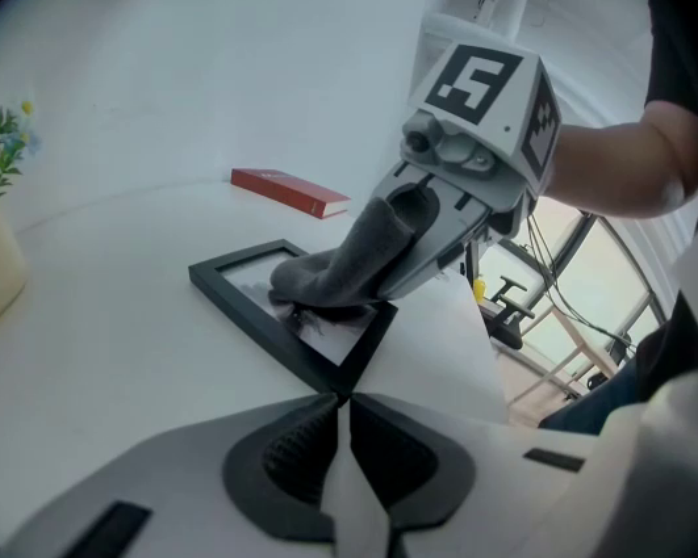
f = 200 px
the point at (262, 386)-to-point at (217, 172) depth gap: 0.285 metres
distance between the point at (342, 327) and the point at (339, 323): 0.004 metres
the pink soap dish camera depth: can't see any pink soap dish
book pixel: (291, 191)
